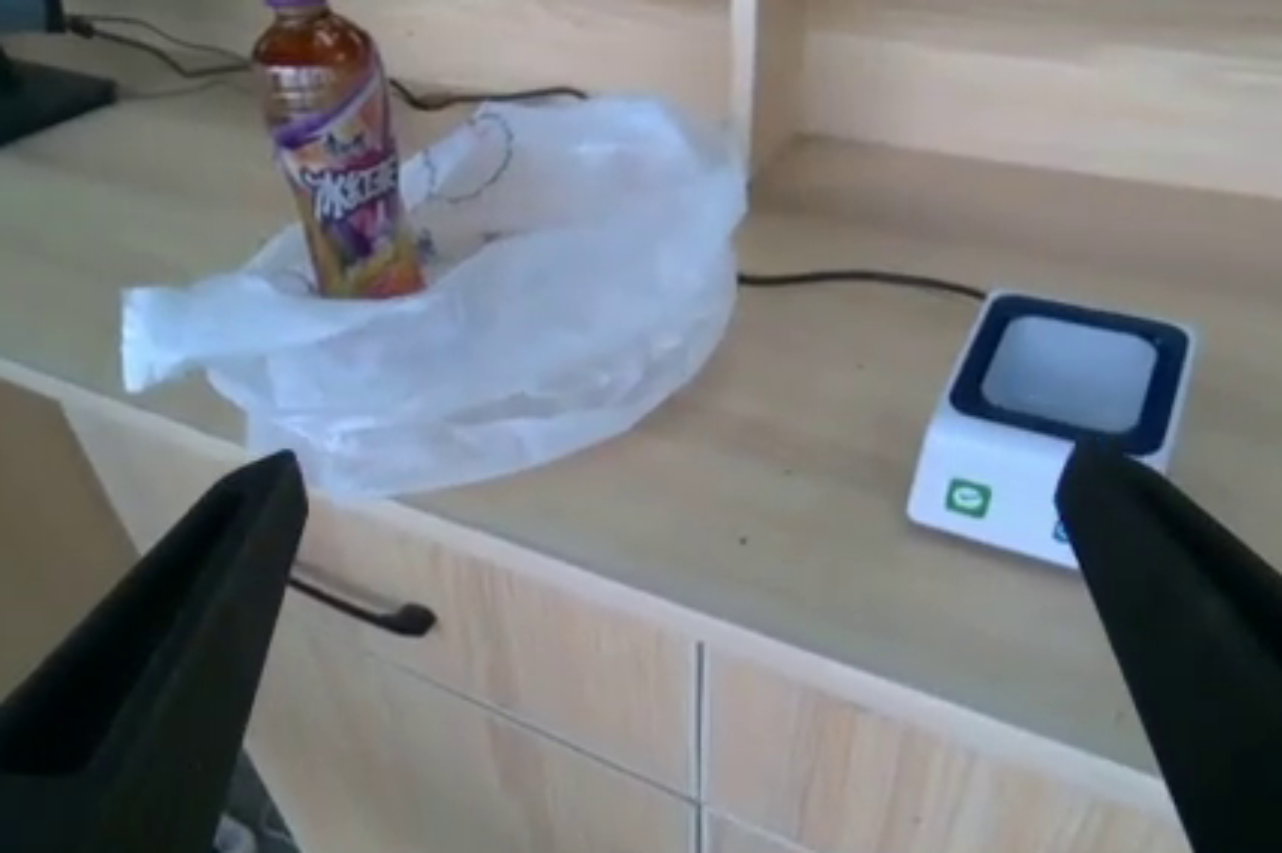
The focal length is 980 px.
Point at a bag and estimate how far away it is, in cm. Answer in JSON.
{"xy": [531, 282], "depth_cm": 42.4}
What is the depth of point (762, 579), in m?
0.406
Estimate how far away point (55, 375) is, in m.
0.561
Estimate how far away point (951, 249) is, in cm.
58.2
